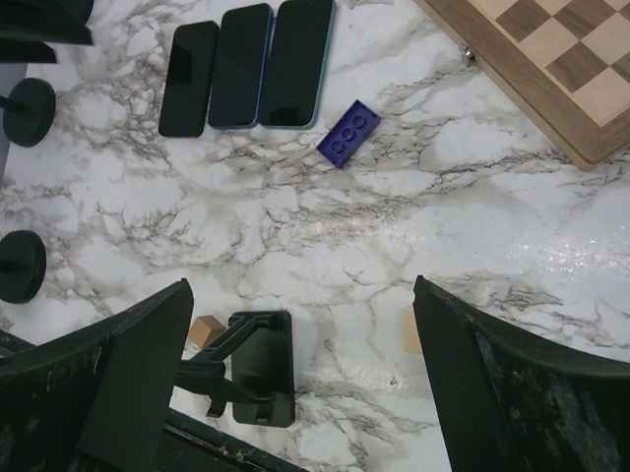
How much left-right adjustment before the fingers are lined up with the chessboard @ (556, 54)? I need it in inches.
right: 7.8 in
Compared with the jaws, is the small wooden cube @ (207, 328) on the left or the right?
left
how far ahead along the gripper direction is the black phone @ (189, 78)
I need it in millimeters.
383 mm
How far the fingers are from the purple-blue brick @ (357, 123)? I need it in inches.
10.7 in
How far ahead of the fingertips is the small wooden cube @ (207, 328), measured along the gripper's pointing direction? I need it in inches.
4.3 in
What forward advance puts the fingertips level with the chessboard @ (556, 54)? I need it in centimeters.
22.4 cm
